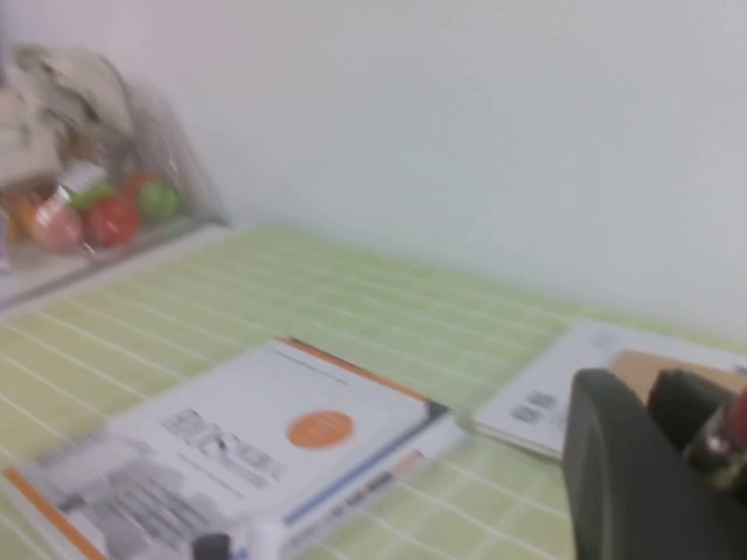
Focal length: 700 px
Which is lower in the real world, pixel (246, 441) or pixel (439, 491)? Pixel (439, 491)
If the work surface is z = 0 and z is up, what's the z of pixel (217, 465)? 3.6 cm
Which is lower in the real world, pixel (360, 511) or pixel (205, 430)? Pixel (360, 511)
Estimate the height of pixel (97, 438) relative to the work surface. 3.8 cm
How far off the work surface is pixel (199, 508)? 3.6 cm
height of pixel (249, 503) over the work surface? 3.6 cm
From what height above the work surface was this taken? 34.8 cm
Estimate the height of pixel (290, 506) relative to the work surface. 3.0 cm
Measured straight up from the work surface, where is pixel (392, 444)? 2.0 cm
